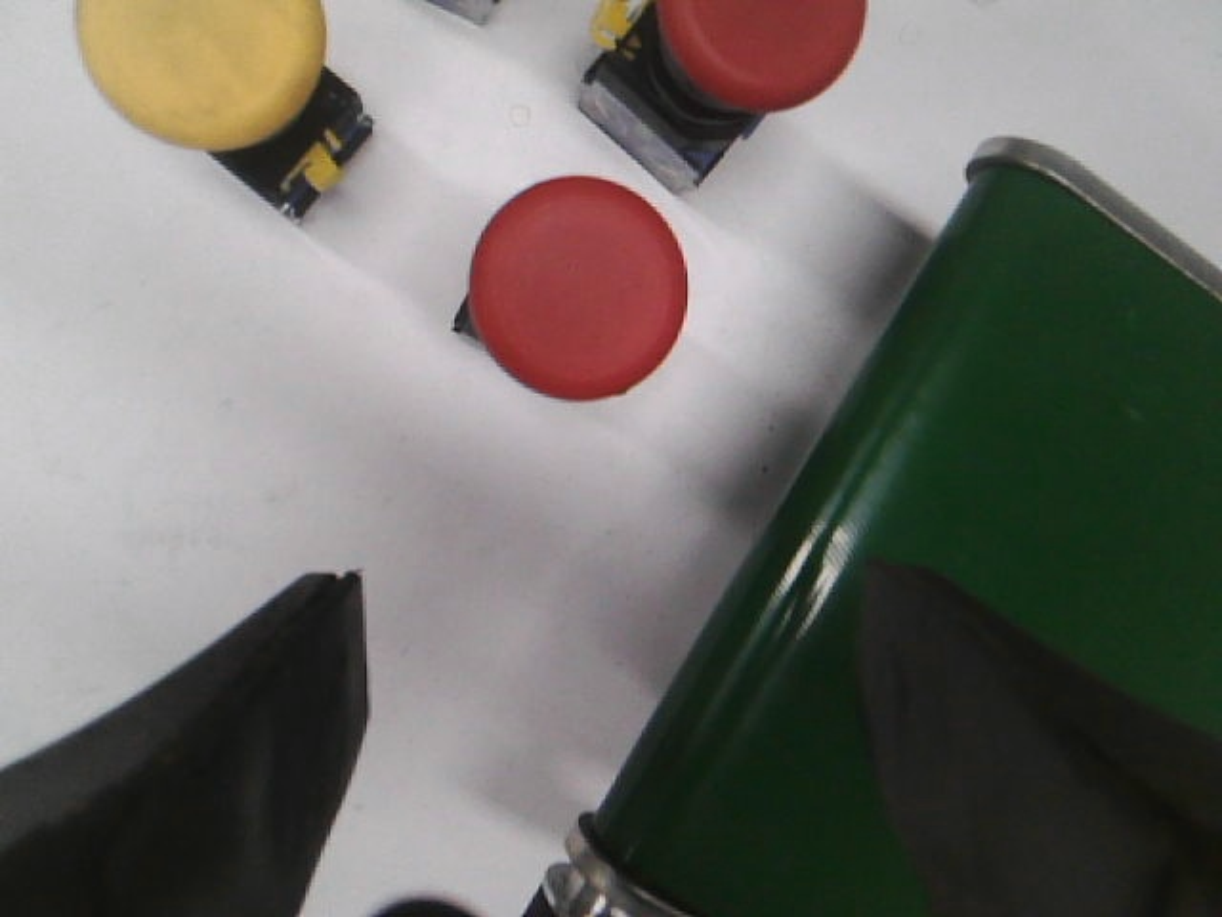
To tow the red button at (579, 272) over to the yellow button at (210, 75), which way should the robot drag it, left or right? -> Left.
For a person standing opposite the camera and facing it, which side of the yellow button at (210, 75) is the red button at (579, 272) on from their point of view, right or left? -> Left.
